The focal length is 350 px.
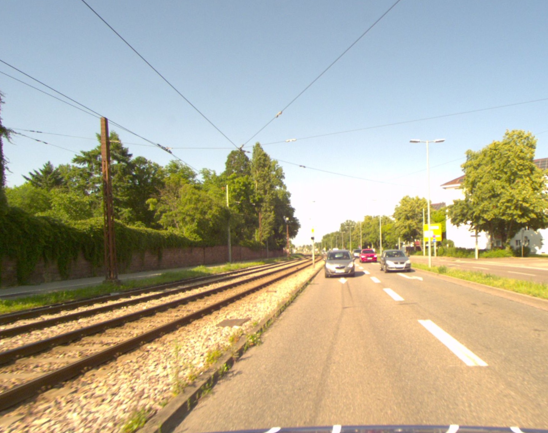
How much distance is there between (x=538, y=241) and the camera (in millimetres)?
52678

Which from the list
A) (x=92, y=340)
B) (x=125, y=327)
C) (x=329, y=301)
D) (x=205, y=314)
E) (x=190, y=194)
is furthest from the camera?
(x=190, y=194)

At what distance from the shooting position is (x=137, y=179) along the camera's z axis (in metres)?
59.4

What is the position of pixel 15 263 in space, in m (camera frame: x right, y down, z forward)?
(-11.34, 2.25, 18.05)

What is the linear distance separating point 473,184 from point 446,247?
697 inches

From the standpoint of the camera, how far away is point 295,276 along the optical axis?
72.8 feet

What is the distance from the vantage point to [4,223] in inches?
671

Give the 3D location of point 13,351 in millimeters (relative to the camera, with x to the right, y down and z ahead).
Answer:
(-4580, 2486, 7053)

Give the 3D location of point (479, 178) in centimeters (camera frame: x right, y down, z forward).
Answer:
(2489, -468, 3840)

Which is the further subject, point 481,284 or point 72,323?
point 481,284

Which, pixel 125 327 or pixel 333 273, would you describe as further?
pixel 333 273

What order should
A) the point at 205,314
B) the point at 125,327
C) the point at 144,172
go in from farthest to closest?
1. the point at 144,172
2. the point at 205,314
3. the point at 125,327

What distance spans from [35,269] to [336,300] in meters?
15.4

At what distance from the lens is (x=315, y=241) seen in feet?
95.6

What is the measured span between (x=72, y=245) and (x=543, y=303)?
2209cm

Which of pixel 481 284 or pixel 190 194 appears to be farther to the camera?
pixel 190 194

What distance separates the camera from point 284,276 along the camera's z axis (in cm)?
2318

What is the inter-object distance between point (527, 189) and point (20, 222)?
1635 inches

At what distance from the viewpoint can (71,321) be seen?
9189 mm

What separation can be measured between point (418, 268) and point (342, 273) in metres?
5.31

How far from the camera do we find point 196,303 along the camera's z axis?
39.2 ft

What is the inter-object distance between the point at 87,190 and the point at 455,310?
189 feet

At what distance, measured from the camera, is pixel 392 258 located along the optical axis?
21.2 meters
